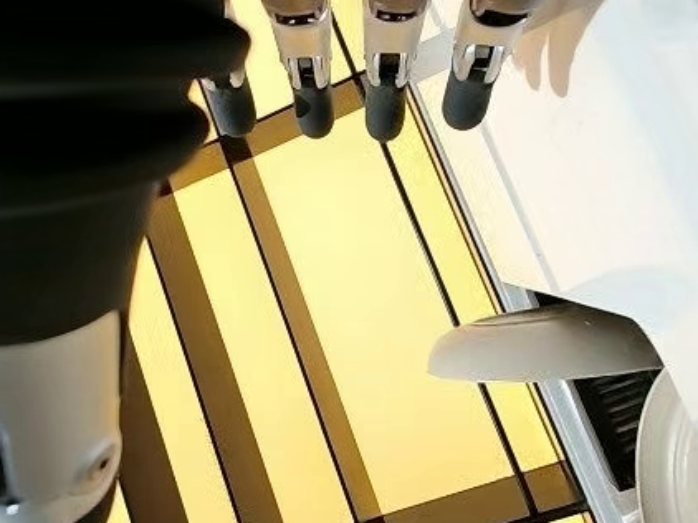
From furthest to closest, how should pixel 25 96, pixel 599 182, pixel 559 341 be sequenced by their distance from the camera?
pixel 559 341 → pixel 599 182 → pixel 25 96

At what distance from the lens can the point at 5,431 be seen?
6.1 centimetres

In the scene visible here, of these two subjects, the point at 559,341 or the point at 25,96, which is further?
the point at 559,341

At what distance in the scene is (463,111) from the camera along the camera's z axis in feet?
0.503

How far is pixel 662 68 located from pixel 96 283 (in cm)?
9.4

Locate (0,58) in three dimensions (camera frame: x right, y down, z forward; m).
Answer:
(-0.030, -0.017, 0.043)

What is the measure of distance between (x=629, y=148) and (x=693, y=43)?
0.119 ft

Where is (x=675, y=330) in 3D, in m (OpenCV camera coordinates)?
(0.081, 0.017, 0.136)

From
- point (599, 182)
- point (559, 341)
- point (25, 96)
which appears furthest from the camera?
point (559, 341)

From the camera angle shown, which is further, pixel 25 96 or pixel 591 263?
pixel 591 263

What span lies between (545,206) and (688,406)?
88 mm

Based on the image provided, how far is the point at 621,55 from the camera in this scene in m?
0.104

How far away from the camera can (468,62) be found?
0.128 m

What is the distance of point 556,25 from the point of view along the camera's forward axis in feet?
0.423

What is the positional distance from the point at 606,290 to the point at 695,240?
73 millimetres

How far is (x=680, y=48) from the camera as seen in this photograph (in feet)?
0.278

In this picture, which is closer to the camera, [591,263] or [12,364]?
[12,364]

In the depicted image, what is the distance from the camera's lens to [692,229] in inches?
4.14

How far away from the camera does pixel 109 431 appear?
0.230 feet

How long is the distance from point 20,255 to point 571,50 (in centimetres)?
12.3

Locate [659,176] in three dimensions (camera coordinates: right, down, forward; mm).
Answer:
(61, -17, 108)

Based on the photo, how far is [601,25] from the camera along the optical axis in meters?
0.106
